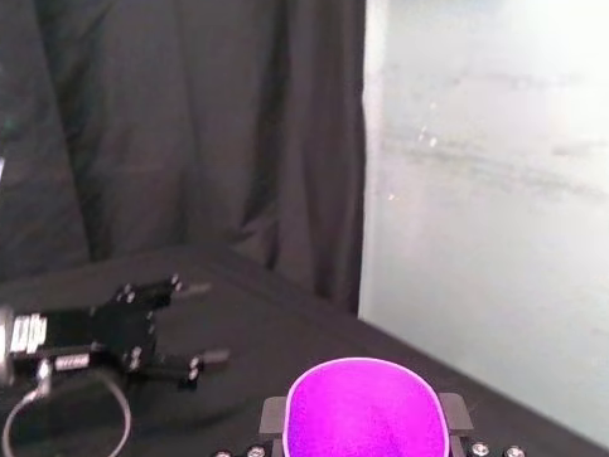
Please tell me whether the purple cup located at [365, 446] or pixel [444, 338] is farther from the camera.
My answer is pixel [444, 338].
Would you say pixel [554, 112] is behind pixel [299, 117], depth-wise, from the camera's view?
No
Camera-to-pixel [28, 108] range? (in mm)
It's roughly 700 millimetres from the lens.
